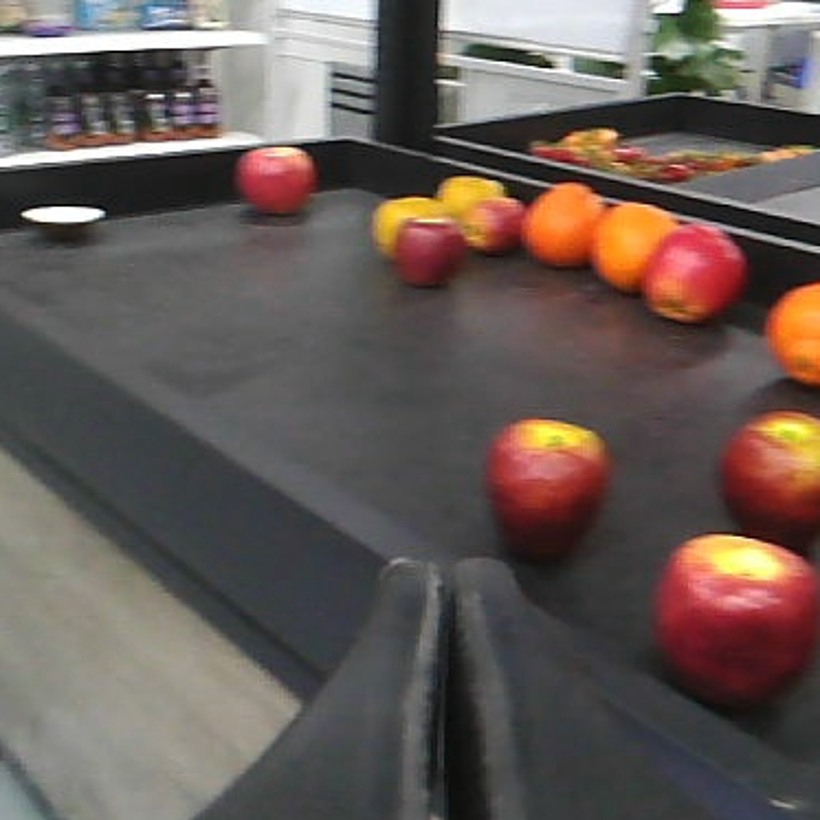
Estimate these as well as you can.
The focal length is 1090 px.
Prompt: how far in front of the tool tip is the deep-red apple @ 737,596, along the approach
Give it in m. Round it. Return JSON.
Response: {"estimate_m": 0.33}

Prompt: For alignment with the deep-red apple @ 737,596, would you move the gripper left or right? Return JSON.
Response: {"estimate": "right"}

